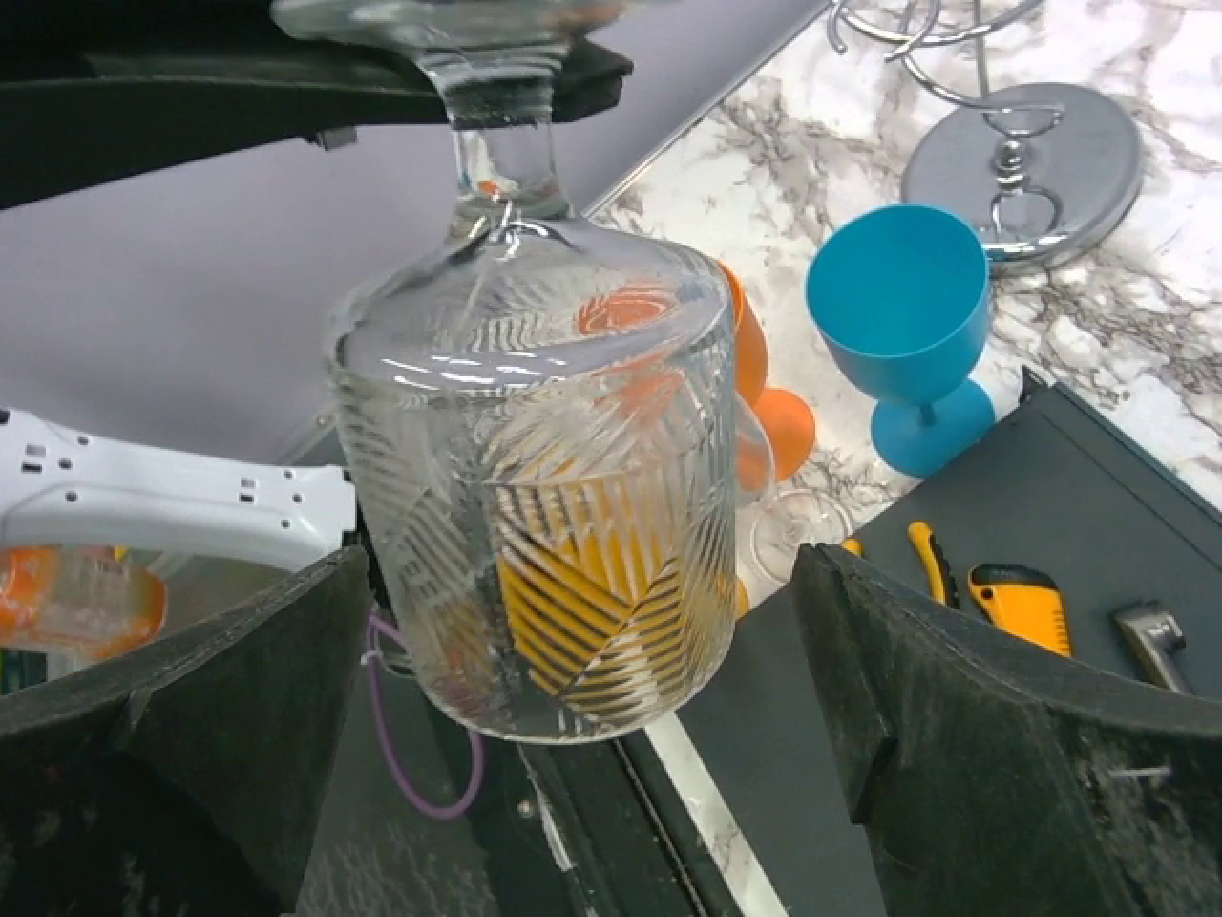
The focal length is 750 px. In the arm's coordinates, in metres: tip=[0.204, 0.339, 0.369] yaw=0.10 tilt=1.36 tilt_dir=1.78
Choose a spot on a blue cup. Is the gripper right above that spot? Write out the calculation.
Blue cup: at (898, 285)
Where the gripper would land: (587, 562)
Gap right in the picture ≈ 0.062 m
Gap up in the picture ≈ 0.211 m
Picture right, in the arm's axes = (cos(yaw), sin(yaw)) = (cos(0.10), sin(0.10)) = (0.995, 0.100)
Picture up, in the arm's axes = (-sin(yaw), cos(yaw)) = (-0.100, 0.995)
Move = gap right × picture right + gap up × picture up = 0.062 × (0.995, 0.100) + 0.211 × (-0.100, 0.995) = (0.041, 0.216) m
Goal = tip + move = (0.204, 0.339) + (0.041, 0.216) = (0.245, 0.555) m
Distance to move = √(0.041² + 0.216²) = 0.220 m
Lined up (within 0.02 m)? 0.220 ≥ 0.02, so no
